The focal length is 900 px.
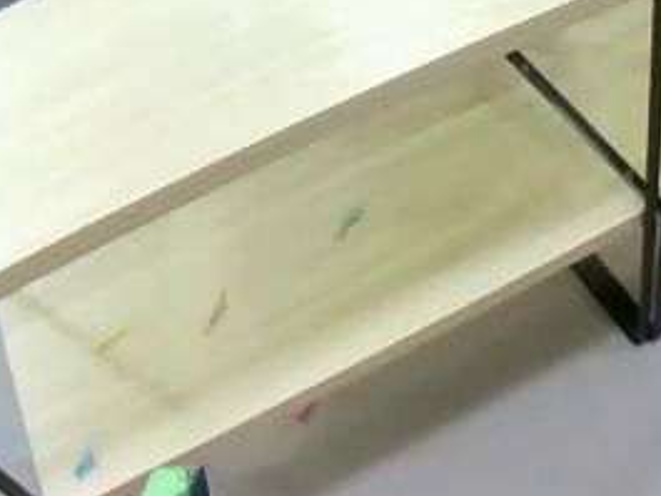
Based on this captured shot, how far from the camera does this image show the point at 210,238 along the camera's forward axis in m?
0.594

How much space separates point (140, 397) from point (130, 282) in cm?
8.8

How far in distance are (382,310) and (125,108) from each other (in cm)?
20.0

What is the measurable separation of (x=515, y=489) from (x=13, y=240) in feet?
1.273

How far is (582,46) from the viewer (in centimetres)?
62.6

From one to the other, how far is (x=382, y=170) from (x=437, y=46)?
21.5 centimetres

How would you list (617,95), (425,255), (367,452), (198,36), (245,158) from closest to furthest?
(245,158), (198,36), (425,255), (617,95), (367,452)

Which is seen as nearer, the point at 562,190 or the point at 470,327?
the point at 562,190

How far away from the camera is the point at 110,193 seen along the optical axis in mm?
378

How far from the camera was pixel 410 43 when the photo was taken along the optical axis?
0.390 metres

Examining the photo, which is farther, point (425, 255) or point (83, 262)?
point (83, 262)

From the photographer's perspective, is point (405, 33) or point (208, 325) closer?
point (405, 33)

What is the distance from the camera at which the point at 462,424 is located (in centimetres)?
64.3

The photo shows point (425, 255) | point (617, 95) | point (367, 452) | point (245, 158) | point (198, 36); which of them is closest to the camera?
point (245, 158)

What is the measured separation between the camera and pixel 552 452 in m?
0.613

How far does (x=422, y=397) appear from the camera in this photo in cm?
66.3

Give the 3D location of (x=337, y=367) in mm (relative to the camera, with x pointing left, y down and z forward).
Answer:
(-4, 68, 512)

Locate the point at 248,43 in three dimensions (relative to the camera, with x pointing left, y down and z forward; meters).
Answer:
(0.040, -0.095, 0.416)

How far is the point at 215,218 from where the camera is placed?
1.980ft

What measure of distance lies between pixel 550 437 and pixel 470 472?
6.2 cm

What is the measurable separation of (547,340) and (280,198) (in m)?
0.231

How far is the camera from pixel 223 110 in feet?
1.288

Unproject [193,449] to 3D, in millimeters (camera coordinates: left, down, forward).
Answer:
(79, 114, 502)
